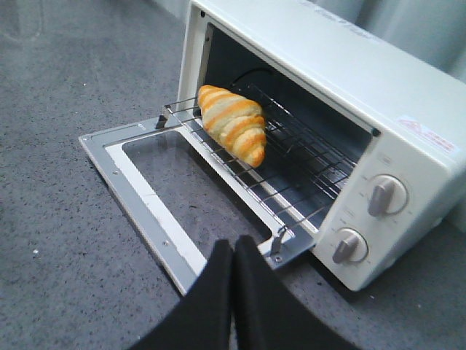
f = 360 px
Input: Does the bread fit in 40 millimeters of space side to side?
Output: no
